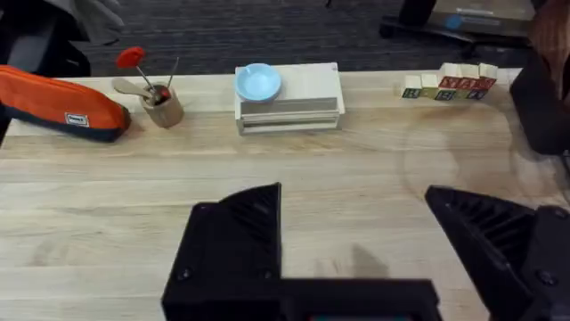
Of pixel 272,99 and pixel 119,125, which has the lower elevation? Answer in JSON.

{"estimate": "pixel 119,125"}

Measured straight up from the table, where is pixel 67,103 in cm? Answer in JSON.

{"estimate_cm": 7.3}

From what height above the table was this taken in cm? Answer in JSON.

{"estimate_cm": 50.8}

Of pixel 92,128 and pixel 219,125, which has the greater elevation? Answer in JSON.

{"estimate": "pixel 92,128"}

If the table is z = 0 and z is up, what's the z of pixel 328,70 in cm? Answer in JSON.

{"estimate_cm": 5.1}

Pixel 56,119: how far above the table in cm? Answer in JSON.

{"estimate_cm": 4.0}

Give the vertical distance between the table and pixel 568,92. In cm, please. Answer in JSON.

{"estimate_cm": 12.0}

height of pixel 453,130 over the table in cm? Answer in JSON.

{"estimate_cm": 0.0}

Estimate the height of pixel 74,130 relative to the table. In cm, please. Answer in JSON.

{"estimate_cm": 2.3}

